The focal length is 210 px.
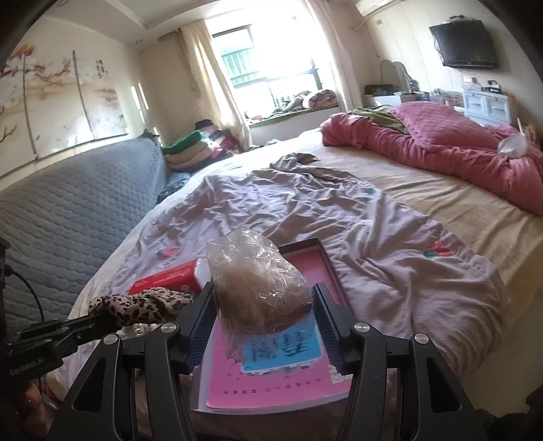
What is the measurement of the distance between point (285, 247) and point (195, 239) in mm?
338

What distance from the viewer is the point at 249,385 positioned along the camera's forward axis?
223 mm

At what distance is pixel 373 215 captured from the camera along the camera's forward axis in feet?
1.433

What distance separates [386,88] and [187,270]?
11.649ft

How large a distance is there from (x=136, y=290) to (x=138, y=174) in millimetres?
1257

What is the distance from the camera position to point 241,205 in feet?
2.457

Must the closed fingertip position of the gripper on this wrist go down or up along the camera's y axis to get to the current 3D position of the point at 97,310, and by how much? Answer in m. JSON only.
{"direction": "down", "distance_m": 0.026}

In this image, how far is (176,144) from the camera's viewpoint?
5.909 ft

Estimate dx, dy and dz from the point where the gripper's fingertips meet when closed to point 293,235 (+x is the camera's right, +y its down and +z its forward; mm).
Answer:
(60, -28, 365)

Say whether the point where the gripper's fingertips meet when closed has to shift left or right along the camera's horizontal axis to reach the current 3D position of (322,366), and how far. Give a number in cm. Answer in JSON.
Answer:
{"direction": "right", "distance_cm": 6.9}

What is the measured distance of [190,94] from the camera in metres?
2.304

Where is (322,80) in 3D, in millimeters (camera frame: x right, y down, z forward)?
(981, -2695, 2914)

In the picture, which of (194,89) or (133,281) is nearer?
(133,281)

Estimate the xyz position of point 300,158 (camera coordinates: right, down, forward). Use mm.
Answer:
(158, -358, 967)

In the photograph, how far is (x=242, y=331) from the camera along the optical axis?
0.296 feet

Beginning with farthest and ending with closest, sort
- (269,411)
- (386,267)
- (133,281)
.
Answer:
(133,281), (386,267), (269,411)

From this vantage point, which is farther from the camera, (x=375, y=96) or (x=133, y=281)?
(x=375, y=96)

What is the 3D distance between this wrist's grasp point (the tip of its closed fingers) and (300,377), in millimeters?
176

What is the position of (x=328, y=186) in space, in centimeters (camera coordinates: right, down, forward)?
(20.7, -15.5, 68.1)

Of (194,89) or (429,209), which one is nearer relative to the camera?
(429,209)

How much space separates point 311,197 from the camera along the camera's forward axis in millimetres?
633

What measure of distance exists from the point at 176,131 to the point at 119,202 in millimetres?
2030

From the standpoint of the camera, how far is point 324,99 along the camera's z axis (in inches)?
101.19

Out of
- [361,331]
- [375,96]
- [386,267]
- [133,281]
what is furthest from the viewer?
[375,96]

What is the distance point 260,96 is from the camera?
308.4cm

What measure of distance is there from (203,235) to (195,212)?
0.195 meters

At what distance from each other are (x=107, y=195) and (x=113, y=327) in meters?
1.138
